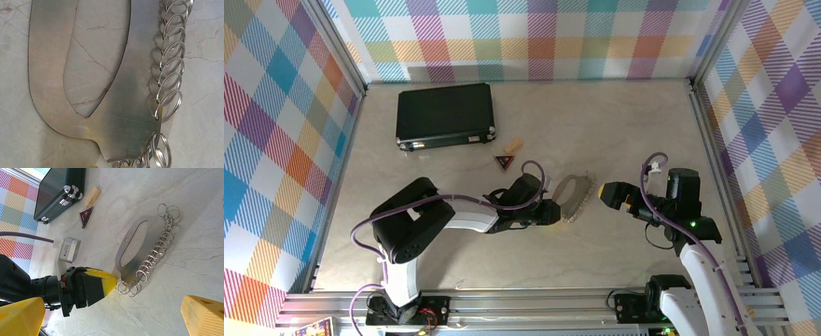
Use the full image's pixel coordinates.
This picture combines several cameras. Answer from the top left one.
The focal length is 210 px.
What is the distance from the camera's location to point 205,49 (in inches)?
6.94

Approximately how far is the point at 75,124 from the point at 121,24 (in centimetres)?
6.1

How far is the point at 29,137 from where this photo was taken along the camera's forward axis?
7.9cm

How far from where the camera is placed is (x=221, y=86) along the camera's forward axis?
18.9cm

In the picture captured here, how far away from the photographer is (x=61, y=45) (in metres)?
0.092

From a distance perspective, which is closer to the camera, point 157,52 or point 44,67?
point 44,67

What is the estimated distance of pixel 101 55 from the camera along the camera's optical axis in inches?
4.17

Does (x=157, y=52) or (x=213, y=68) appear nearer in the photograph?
(x=157, y=52)

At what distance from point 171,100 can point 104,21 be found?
64mm

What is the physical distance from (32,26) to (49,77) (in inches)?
0.83

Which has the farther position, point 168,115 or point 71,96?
point 168,115

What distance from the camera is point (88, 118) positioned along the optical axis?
0.097 metres

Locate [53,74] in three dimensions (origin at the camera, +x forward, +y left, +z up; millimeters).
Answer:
(88, 25, 4)

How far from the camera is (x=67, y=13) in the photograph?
96 mm

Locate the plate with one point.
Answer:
(121,114)

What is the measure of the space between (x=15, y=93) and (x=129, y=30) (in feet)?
0.235

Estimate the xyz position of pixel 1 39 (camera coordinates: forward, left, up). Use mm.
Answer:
(77, 40, 16)

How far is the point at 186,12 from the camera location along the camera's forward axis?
0.159 meters
